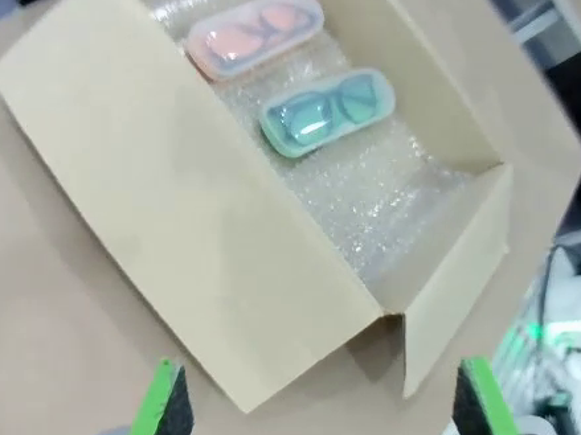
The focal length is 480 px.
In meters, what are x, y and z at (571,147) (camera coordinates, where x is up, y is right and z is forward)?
(0.137, 0.523, 0.788)

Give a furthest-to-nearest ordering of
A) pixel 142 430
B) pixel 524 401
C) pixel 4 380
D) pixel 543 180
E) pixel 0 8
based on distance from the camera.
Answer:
pixel 0 8, pixel 524 401, pixel 543 180, pixel 4 380, pixel 142 430

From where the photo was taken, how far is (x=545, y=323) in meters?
0.81

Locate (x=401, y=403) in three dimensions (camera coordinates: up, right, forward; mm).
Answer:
(-184, 110, 442)

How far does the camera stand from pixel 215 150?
0.32 meters

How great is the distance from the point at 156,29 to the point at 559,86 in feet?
6.19

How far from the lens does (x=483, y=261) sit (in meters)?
0.46

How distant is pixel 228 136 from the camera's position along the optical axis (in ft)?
1.06

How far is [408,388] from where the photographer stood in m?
0.40

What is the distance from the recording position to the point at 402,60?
0.50m

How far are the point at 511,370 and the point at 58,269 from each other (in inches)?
29.40

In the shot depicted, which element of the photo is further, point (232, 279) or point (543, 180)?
point (543, 180)

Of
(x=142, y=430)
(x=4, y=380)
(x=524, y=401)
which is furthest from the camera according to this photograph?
(x=524, y=401)

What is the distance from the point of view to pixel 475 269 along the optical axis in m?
0.45

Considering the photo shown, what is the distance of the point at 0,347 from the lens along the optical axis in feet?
0.96

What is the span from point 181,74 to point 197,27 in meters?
0.12

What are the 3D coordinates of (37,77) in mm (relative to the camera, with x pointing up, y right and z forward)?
(108, -191, 319)

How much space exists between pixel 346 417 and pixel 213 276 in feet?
0.63

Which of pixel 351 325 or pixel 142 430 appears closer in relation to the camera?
pixel 142 430

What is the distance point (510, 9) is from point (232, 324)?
10.929ft

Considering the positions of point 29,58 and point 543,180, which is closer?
point 29,58

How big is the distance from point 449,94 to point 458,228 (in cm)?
16.3

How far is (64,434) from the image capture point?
11.59 inches
